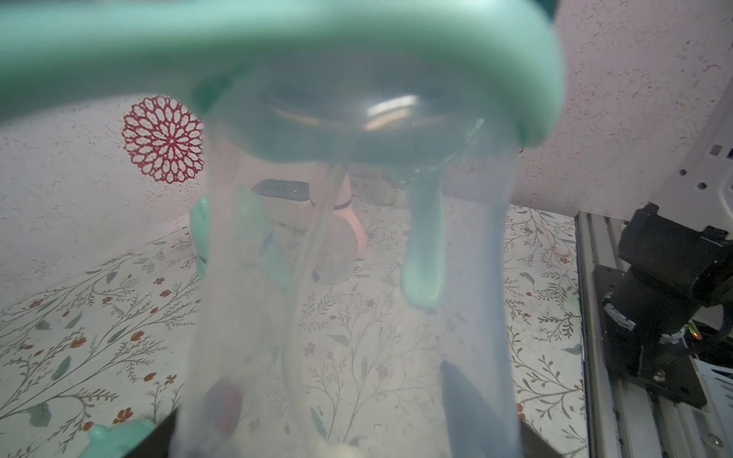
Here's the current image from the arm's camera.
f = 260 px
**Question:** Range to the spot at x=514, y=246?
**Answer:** 47.0 cm.

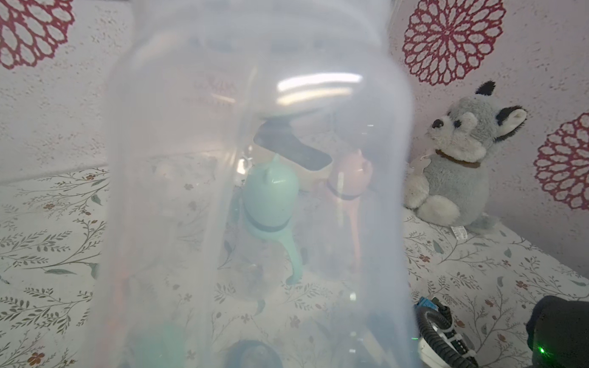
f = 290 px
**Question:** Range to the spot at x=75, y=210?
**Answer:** 42.1 cm.

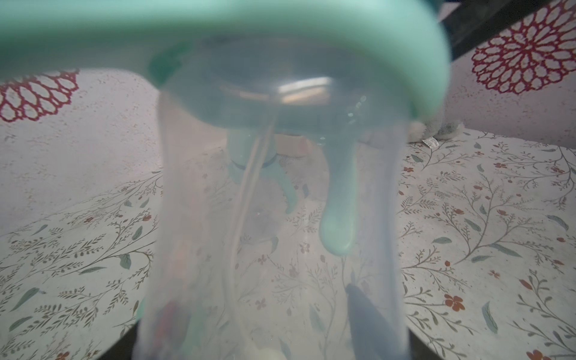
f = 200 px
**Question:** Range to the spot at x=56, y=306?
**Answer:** 27.2 cm.

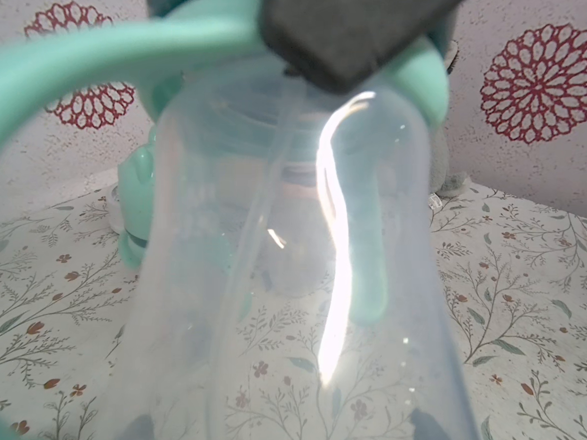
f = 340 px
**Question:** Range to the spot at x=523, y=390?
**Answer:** 29.7 cm.

